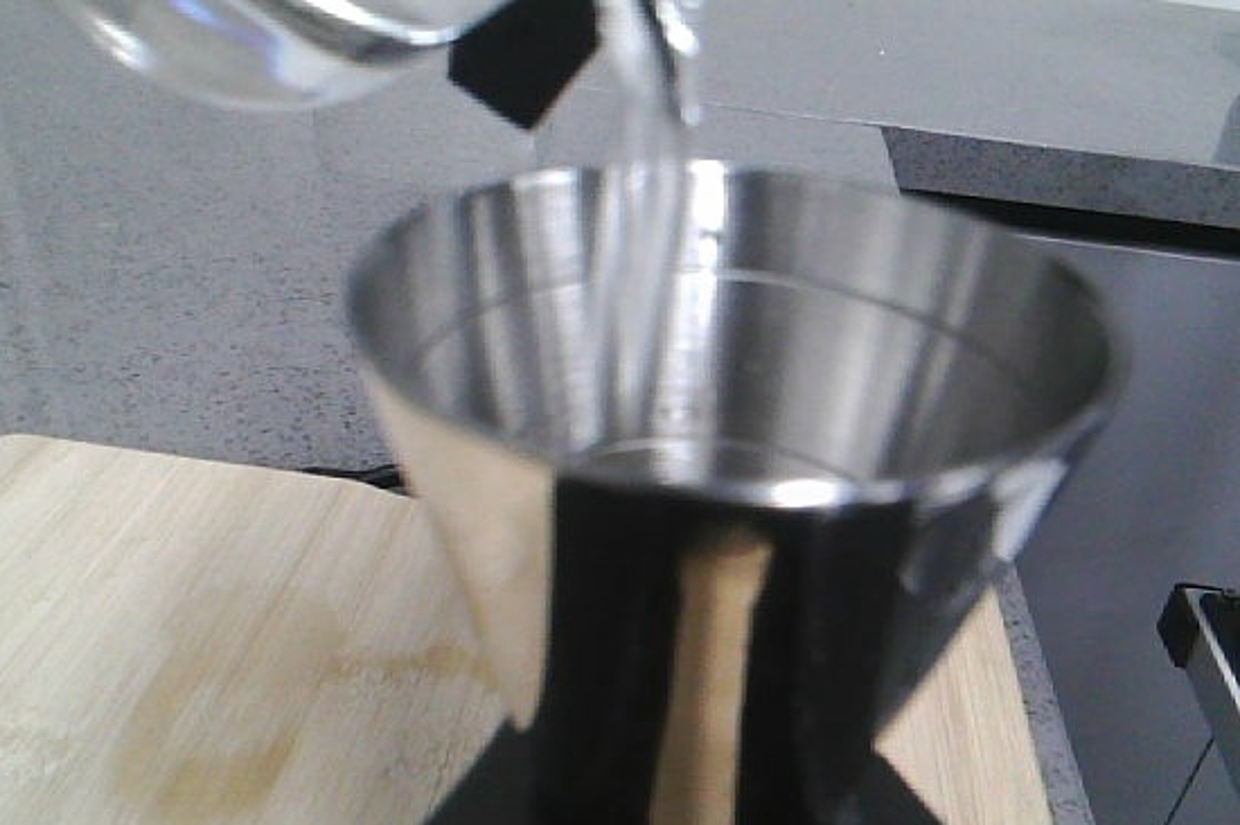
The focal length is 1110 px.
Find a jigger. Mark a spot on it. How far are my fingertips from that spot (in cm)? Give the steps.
Where the fingertips would meet: at (678, 740), depth ≈ 11.6 cm
Jigger: at (729, 490), depth ≈ 5.5 cm
Forward = object depth - fingertip depth = 5.5 - 11.6 = -6.1 cm
Right of the fingertips ≈ 0.3 cm
Down from the fingertips ≈ -3.0 cm
Total distance = sqrt(forward^2 + right^2 + down^2) = sqrt((-6.1)^2 + 0.3^2 + (-3.0)^2) = 6.8 cm
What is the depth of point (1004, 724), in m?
0.260
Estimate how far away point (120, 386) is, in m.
0.371
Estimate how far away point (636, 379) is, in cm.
11.8
